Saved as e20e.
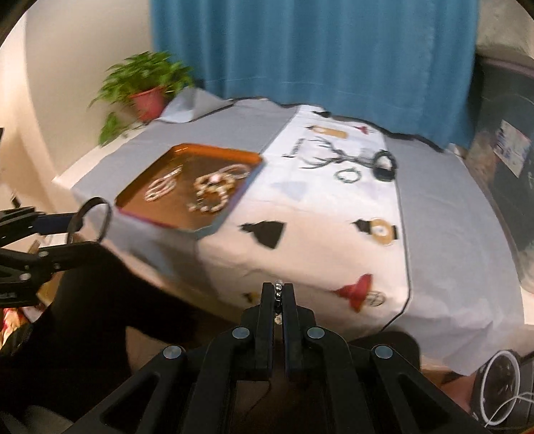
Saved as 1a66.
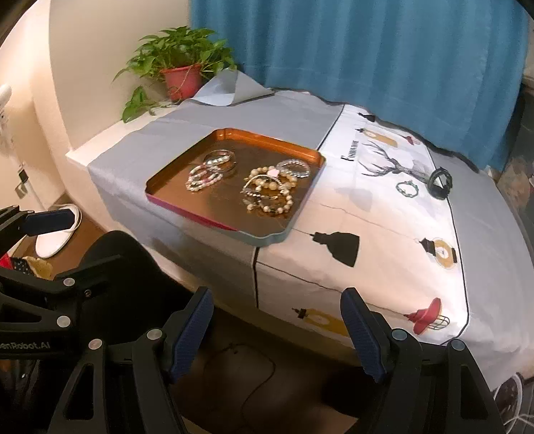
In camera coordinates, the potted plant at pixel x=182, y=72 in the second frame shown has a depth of 58.6 cm.
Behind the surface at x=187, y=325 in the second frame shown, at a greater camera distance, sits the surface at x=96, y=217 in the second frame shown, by 75.6 cm.
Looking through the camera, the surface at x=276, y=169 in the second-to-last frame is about 45.9 cm away.
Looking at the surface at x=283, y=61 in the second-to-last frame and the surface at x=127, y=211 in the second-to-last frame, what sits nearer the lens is the surface at x=127, y=211 in the second-to-last frame.
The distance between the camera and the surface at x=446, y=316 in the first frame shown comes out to 22.1 cm.
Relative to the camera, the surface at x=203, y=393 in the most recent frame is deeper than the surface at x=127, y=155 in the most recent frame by 6.9 cm.
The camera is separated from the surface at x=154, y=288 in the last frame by 30.5 cm.
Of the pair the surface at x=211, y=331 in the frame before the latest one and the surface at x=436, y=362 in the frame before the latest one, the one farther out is the surface at x=211, y=331 in the frame before the latest one.
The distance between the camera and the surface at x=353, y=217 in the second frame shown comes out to 31.7 cm.
